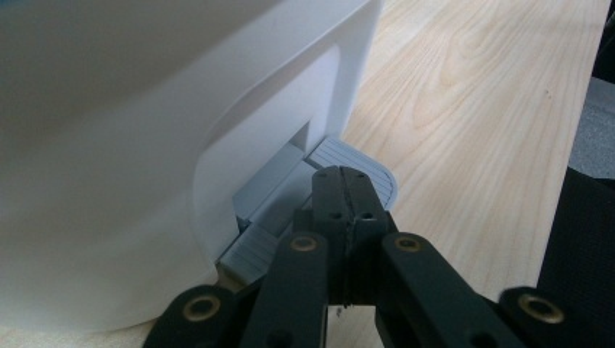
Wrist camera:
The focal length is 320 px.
The grey ribbed foot pedal located at <363, 163> and the point at <533, 54> sit about 179 mm from each other.
The point at <517, 50> and the point at <431, 21> sit about 62 mm from each other.
The point at <459, 331> and the point at <549, 32> sit about 278 mm from each other.
The point at <585, 63> and the point at <102, 329> sit about 306 mm from each other.
Compared with the point at <459, 331>, the point at <549, 32> is farther from the lens by 186 mm.
